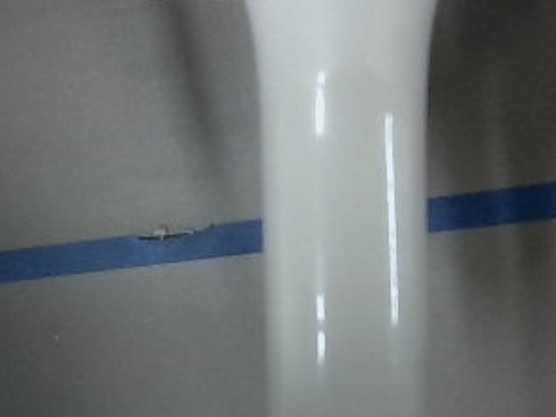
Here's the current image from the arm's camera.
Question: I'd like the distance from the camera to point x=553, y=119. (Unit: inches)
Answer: 8.5 inches

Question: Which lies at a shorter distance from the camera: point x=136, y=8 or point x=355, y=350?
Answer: Point x=355, y=350

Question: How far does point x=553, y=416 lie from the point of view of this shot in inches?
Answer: 9.6 inches

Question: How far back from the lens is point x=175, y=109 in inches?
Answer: 9.2 inches

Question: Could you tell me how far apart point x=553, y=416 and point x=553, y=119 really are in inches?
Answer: 3.3 inches

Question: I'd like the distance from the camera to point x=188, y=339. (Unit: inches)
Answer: 10.1 inches

